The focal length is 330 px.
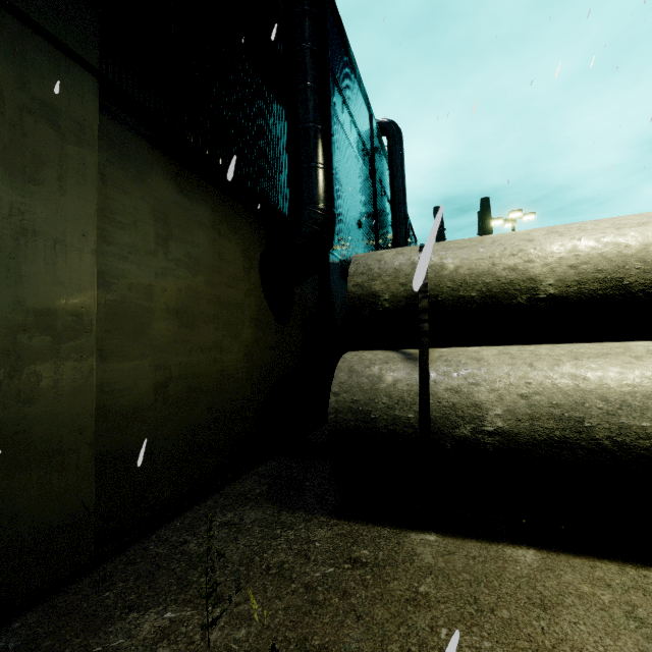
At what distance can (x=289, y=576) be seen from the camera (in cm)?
294

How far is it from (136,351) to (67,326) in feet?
3.11

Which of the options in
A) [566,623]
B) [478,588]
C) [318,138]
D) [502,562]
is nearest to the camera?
[566,623]

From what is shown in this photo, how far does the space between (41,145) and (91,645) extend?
409 centimetres

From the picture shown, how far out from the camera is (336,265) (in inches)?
423

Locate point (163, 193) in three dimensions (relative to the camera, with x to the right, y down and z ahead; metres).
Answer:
(-2.26, -1.85, 4.53)

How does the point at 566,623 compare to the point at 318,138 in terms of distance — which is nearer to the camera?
the point at 566,623

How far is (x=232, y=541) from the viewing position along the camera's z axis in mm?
3516

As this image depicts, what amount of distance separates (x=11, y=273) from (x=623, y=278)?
6.27 metres

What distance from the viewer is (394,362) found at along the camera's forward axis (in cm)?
427

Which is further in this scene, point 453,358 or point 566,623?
point 453,358

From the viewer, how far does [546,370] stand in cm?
353

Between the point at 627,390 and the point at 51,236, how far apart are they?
222 inches

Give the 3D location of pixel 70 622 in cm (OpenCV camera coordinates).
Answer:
(-197, 229, 251)

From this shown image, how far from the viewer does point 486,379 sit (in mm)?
3656

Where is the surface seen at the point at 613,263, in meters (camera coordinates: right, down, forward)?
(3.47, -0.75, 3.93)

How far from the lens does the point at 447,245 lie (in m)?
5.00

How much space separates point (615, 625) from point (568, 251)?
12.3 feet

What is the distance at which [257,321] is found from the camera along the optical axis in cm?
652

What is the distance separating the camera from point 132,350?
13.0 feet

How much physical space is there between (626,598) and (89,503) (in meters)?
4.72

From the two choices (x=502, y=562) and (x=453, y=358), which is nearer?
(x=502, y=562)

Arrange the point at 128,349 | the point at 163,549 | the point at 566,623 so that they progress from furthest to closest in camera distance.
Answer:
the point at 128,349
the point at 163,549
the point at 566,623
